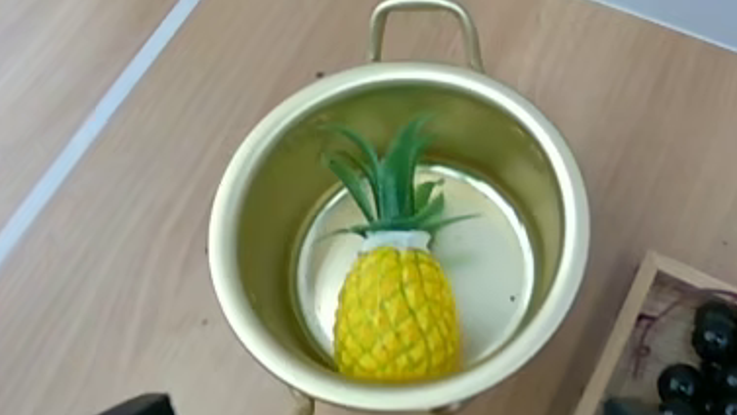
- Left or right: which way does the pot at 513,259 travel to reach the pineapple in this shot?
= left
- Is the pot at 513,259 narrower than a width of 4 inches?
= no
- For reaching the pot at 513,259, does the pineapple go up or down in the picture?
= up
